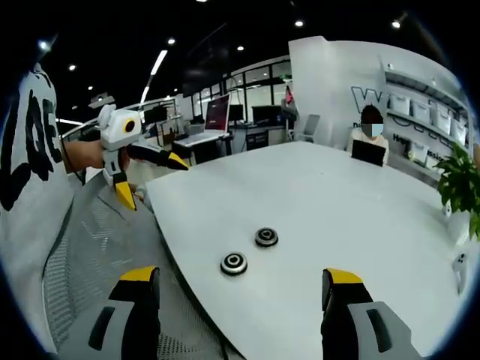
From this vantage point, how far off is the small round silver metal wheel at x=234, y=262?
(a) 1013 mm (b) 235 mm (c) 622 mm (d) 382 mm
(b)
Do you know how wide the small round silver metal wheel at x=234, y=262 is?
(a) 24 mm (b) 42 mm (c) 74 mm (d) 131 mm
(b)
